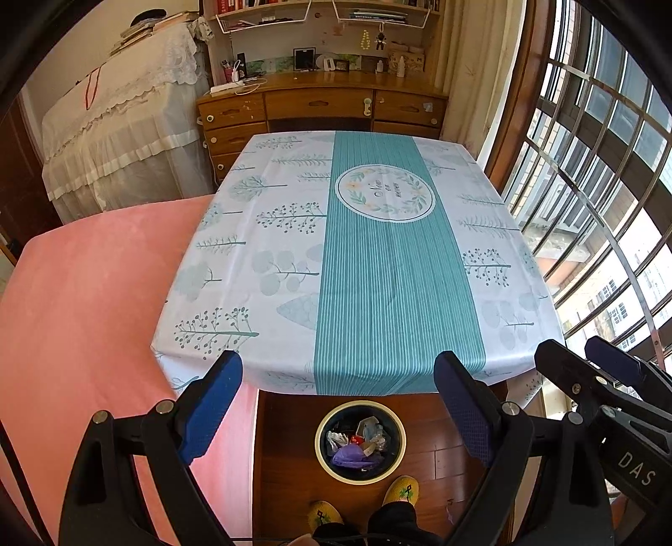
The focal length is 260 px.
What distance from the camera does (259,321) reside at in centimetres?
32.4

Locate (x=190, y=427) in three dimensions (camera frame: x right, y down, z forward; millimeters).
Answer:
(-46, 45, 63)

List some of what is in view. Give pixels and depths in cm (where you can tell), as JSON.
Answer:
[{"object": "wooden dresser", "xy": [319, 109], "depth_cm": 96.0}, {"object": "barred window", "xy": [597, 189]}, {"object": "table", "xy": [378, 261], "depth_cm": 38.3}, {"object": "round bin", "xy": [320, 456], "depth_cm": 54.7}, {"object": "pink bed", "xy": [75, 319]}]

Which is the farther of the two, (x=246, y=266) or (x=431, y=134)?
(x=431, y=134)

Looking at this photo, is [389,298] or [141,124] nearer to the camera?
[389,298]

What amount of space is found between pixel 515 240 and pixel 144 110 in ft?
5.00

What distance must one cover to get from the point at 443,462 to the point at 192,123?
6.081 ft

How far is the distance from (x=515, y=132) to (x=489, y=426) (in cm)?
113.6

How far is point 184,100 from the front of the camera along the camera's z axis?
0.87 meters

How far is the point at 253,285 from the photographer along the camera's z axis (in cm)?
35.5

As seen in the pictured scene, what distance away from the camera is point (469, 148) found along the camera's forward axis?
0.80 meters

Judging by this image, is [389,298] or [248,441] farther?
[248,441]

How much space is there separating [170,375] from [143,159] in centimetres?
125.5

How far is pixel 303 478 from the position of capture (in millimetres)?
695

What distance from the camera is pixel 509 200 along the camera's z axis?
90.9cm

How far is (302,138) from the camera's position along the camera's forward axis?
2.055 ft

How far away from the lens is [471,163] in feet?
1.92

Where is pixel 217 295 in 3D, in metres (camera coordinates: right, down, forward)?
(-0.168, 0.017, 0.346)
